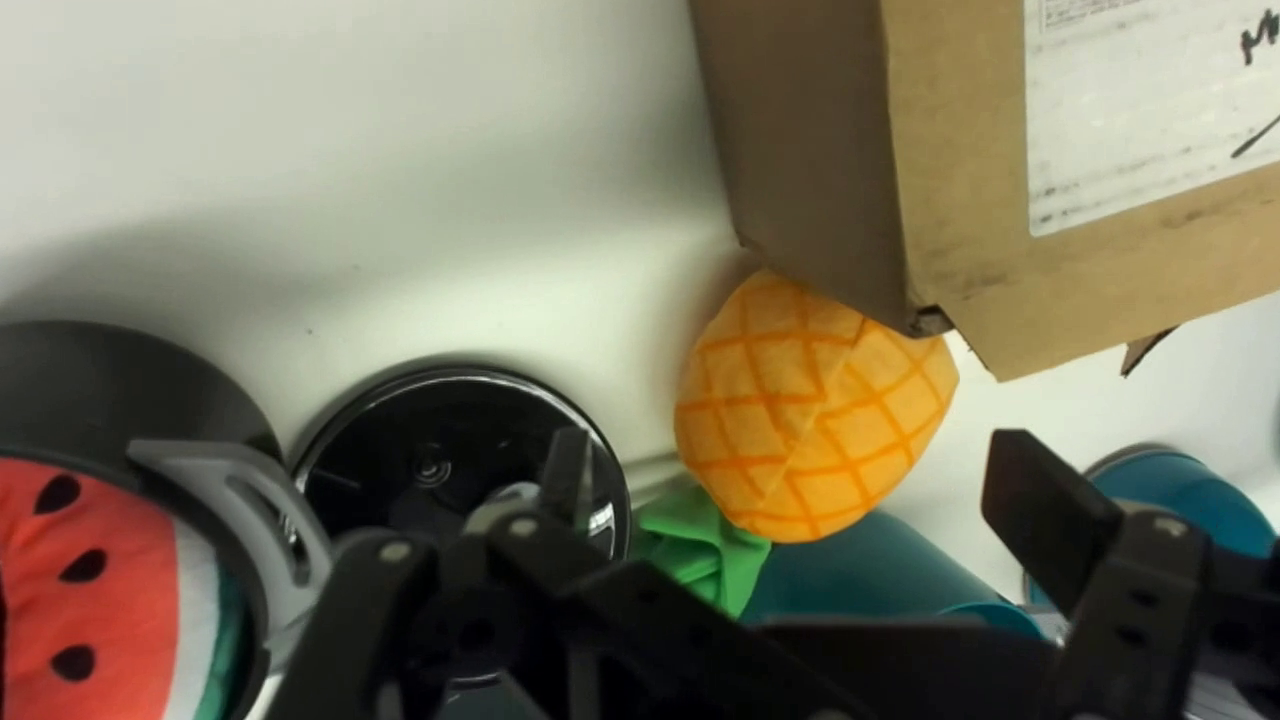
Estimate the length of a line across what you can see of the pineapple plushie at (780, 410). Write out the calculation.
Real span: about 8.3 cm
Opposite edges: (681, 372), (915, 462)
Span in the image = sqrt((915 - 681)^2 + (462 - 372)^2) = 251 px
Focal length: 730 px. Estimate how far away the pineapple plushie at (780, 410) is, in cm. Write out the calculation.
Depth = focal length * real span / span in the image = 730 * 8.3 / 251 = 24.1 cm
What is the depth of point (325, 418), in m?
0.246
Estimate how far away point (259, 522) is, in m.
0.179
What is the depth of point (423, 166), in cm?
22.6
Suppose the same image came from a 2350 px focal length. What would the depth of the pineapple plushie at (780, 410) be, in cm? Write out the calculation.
Depth = focal length * real span / span in the image = 2350 * 8.3 / 251 = 77.7 cm
